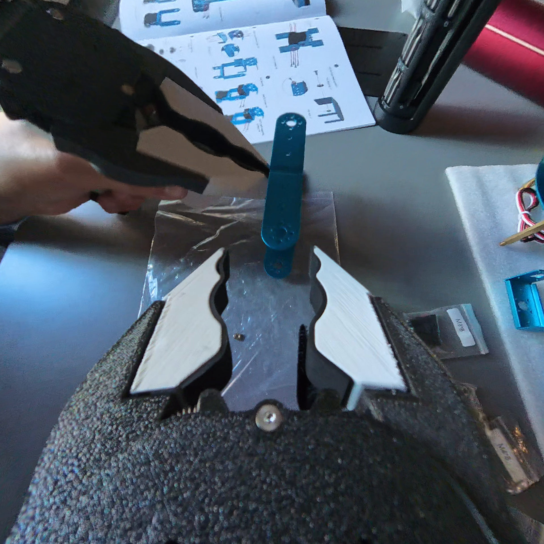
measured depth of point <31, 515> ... 1.6 in.
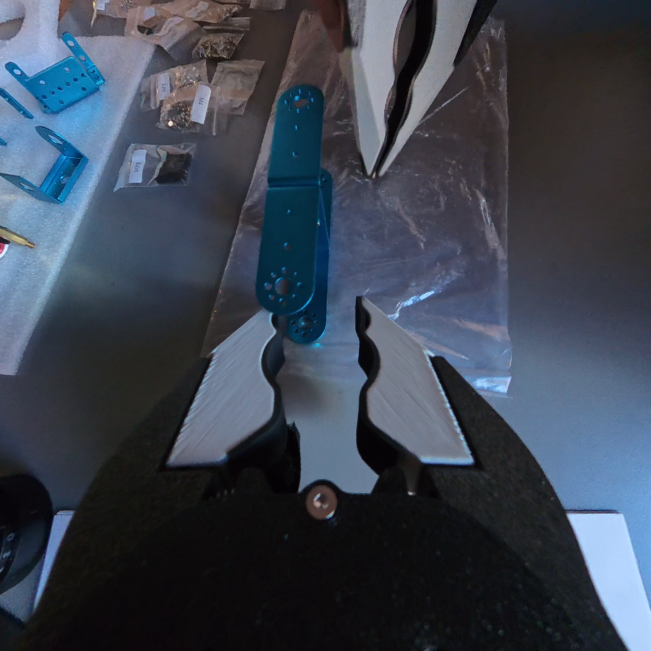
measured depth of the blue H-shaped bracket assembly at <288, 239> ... 4.7 in.
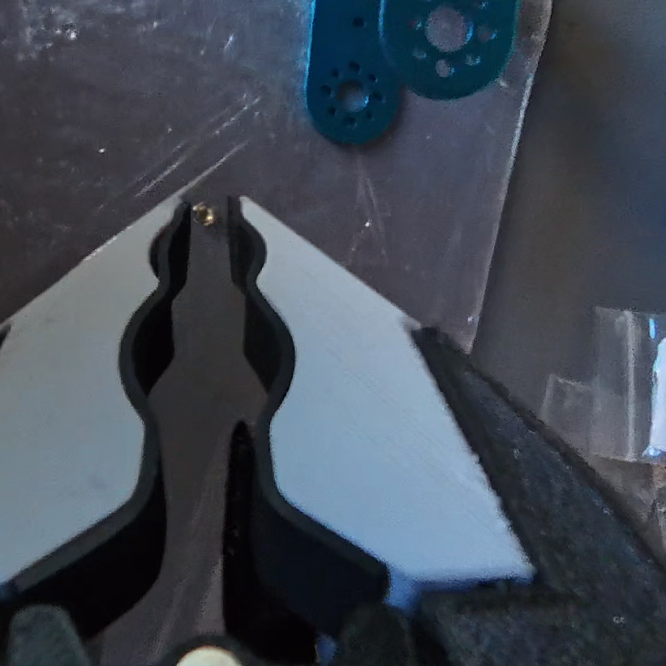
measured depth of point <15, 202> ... 5.8 in.
